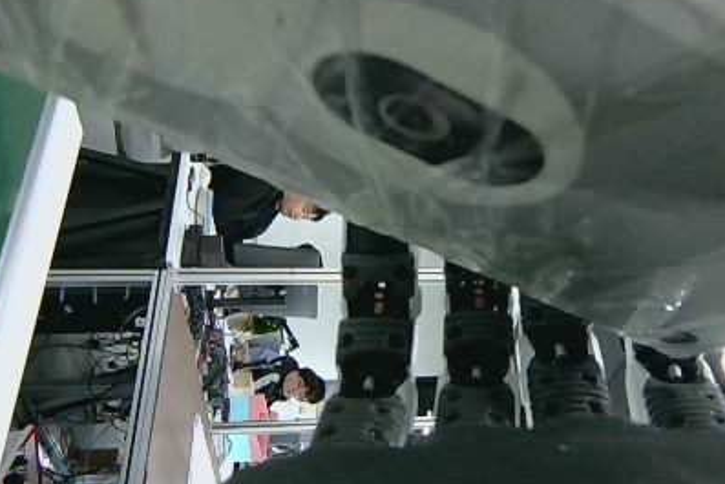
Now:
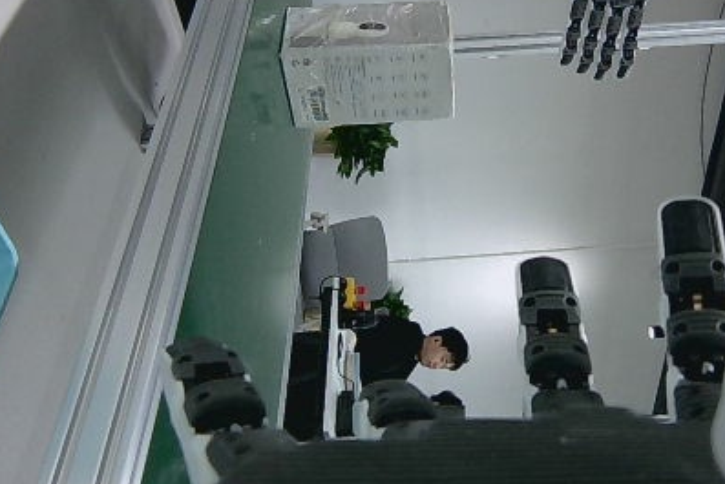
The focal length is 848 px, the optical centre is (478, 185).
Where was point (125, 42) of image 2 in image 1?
out of view
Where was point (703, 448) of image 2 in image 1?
on the gripper
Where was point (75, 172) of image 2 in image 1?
out of view
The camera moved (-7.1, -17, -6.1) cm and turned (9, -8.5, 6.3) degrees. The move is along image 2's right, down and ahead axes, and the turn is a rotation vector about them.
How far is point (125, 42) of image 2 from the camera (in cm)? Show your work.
In image 1: out of view, so can't triangulate
Depth ≈ 103.7 cm
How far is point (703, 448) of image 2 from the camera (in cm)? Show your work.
In image 1: it moves with the camera, so can't triangulate
Depth ≈ 9.7 cm
